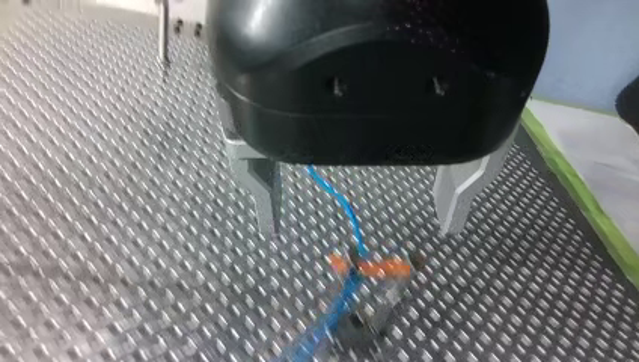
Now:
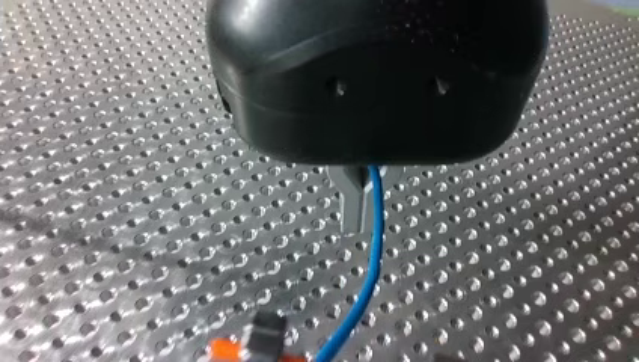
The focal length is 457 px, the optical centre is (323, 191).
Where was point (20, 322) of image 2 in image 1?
[37, 341]
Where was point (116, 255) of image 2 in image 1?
[100, 284]
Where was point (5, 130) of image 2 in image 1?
out of view
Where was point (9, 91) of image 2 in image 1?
out of view
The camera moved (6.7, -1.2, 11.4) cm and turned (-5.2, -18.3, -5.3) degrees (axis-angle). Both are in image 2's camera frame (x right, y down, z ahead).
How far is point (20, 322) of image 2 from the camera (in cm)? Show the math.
Match in image 1: (37, 341)
Lens distortion: small
Corrected for the turn = (37, 341) rotated by (5.2, 18.3, 5.3) degrees = (206, 263)
Shift in x = 206 − 20 = 186 px
Pixels from centre = 206 − 323 = -117 px
Depth = (focal length × move right − pixels from centre × move ahead) / shift = (457 × 6.7 − (-117) × 11.4) / 186 = (3061.9 − (-1333.8)) / 186 = 4395.7 / 186 = 23.6 cm
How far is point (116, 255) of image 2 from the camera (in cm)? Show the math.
Match in image 1: (100, 284)
Lens distortion: small
Corrected for the turn = (100, 284) rotated by (5.2, 18.3, 5.3) degrees = (258, 222)
Shift in x = 258 − 116 = 142 px
Pixels from centre = 258 − 323 = -65 px
Depth = (focal length × move right − pixels from centre × move ahead) / shift = (457 × 6.7 − (-65) × 11.4) / 142 = (3061.9 − (-741)) / 142 = 3802.9 / 142 = 26.8 cm
